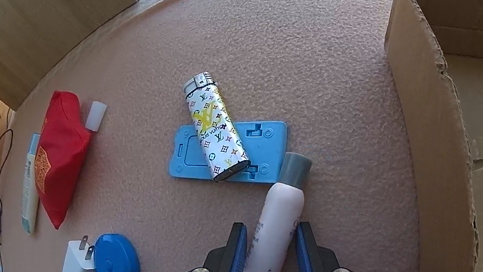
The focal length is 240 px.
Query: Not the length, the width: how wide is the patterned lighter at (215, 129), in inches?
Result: 1in
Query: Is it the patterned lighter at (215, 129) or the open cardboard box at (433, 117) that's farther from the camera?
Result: the patterned lighter
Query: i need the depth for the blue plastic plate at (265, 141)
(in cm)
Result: 13cm
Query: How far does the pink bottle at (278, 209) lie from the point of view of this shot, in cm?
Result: 11cm
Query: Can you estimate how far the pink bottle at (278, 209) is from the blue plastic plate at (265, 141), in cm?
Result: 4cm
